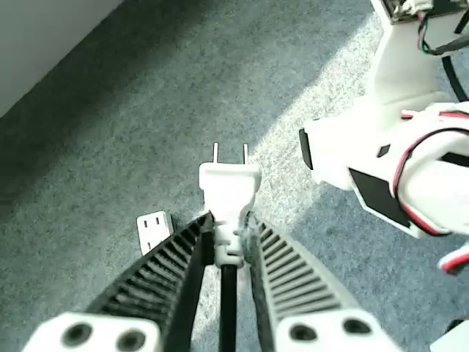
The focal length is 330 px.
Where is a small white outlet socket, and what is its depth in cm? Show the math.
Position in the image: (154, 229)
Edges: (138, 235), (173, 228)
Size in the image = sqrt((173 - 138)**2 + (235 - 228)**2) = 36 px
Actual size ~ 3.3 cm
Depth = focal length * actual size / size in the image = 330 * 3.3 / 36 = 30.2 cm
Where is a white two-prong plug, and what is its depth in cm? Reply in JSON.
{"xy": [229, 184], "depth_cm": 13.4}
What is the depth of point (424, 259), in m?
0.30
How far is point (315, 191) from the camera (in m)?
0.33
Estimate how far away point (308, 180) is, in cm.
33.7
